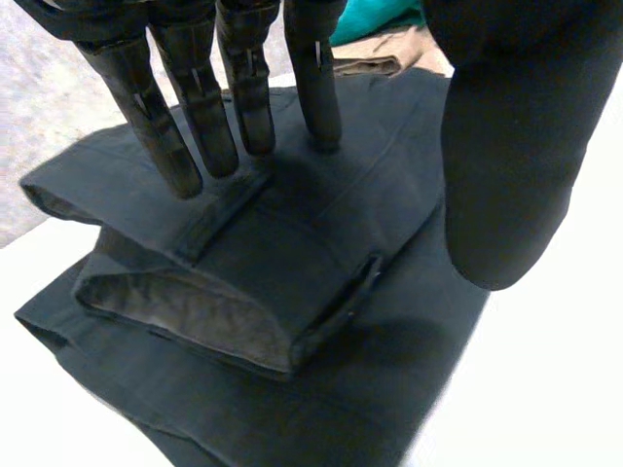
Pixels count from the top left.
Input: From the camera, how far is the spot at (429, 50)?
Output: Approximately 46.8 centimeters.
Input: does the spot at (29, 169) sit closer to the lens than the spot at (425, 49) does
Output: no
Input: Give me the depth of the spot at (73, 233).
Output: Depth: 51.2 centimeters.
Input: Say the depth of the spot at (18, 62).
Output: It's about 52.7 centimeters away.
Input: I'd like to know the distance between the spot at (73, 233) and the spot at (358, 25).
Output: Approximately 46.9 centimeters.
Input: How much distance separates the camera from the spot at (358, 25)?
Output: 49.3 centimeters from the camera.
